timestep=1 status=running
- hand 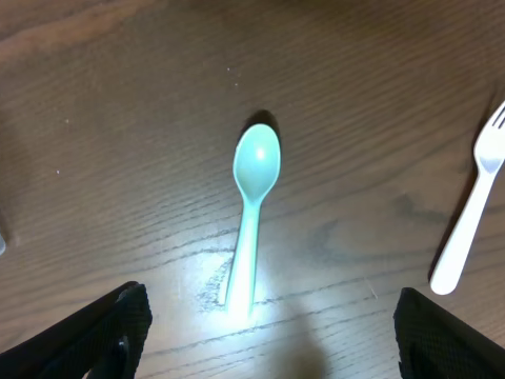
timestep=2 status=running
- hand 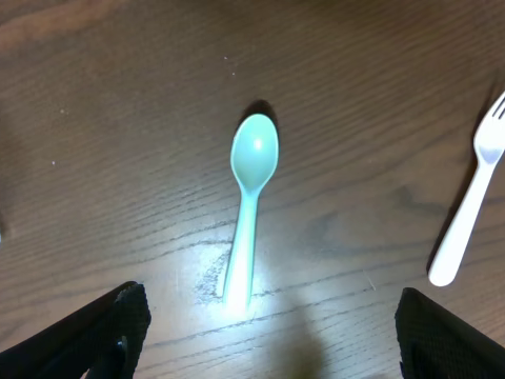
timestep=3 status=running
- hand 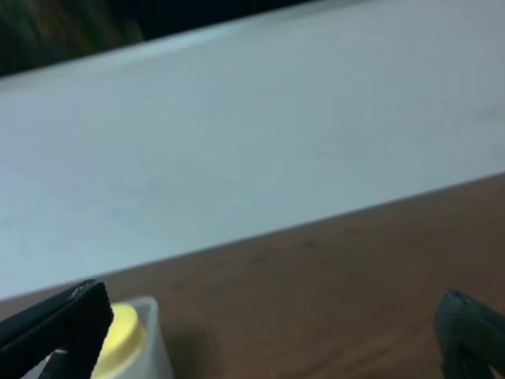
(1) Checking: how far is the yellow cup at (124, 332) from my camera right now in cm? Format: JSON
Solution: {"value_cm": 30.1}
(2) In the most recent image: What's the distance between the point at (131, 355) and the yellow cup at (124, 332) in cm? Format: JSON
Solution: {"value_cm": 2.1}
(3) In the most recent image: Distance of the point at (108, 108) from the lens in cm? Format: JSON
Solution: {"value_cm": 56.0}
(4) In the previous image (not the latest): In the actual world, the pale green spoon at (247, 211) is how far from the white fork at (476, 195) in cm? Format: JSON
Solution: {"value_cm": 17.1}
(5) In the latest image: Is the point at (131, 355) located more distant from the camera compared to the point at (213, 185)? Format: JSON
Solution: {"value": false}
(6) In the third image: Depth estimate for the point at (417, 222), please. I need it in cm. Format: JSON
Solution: {"value_cm": 54.7}
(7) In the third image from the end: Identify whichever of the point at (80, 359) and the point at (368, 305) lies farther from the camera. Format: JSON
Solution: {"value": "point at (368, 305)"}
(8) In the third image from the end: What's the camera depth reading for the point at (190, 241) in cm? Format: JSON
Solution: {"value_cm": 26.6}
